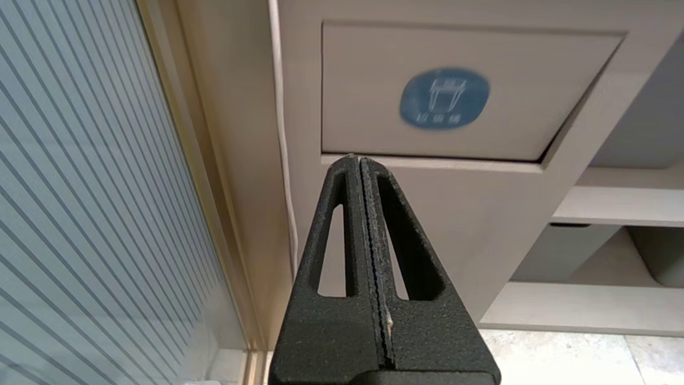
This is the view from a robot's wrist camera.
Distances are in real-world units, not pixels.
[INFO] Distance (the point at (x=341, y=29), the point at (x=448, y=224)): 36.1cm
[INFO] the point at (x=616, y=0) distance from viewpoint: 37.8cm
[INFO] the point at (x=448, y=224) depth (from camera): 65.7cm
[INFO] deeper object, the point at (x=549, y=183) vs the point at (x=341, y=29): the point at (x=549, y=183)
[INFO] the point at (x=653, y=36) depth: 40.3cm
